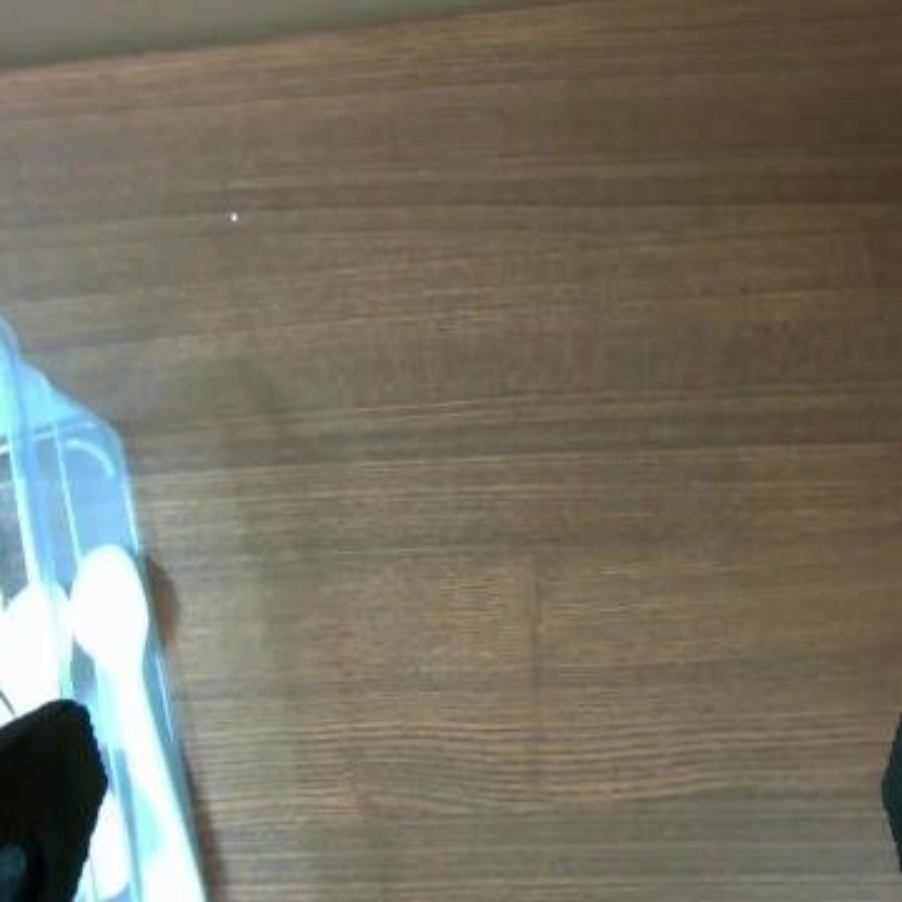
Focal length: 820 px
Question: The white spoon at <106, 592> - right of the hand or not?
(A) Yes (B) No
Answer: (B)

Question: How far in the gripper's pointing direction does the white spoon at <106, 592> lie beyond the fingertips?
(A) 2.1 inches (B) 4.2 inches (C) 1.0 inches (D) 8.4 inches
Answer: (D)

